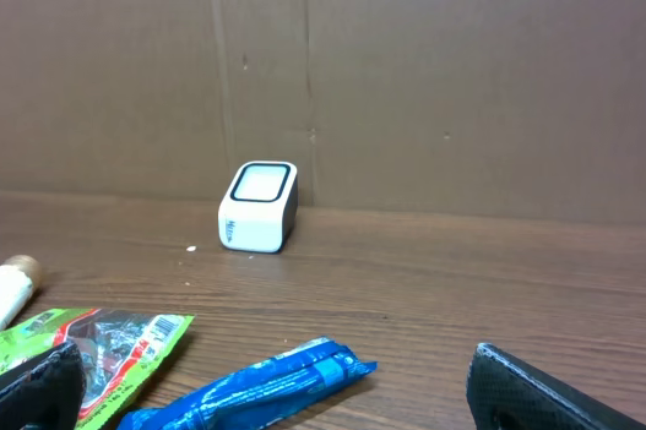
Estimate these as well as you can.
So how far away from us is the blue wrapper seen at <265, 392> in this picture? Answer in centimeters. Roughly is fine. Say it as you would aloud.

twenty-seven centimetres

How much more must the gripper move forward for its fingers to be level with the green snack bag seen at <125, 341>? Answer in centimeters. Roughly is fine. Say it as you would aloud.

twenty centimetres

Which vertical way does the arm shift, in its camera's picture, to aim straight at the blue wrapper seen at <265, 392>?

down

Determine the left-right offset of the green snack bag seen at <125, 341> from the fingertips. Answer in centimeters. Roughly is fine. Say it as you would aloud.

thirteen centimetres to the left

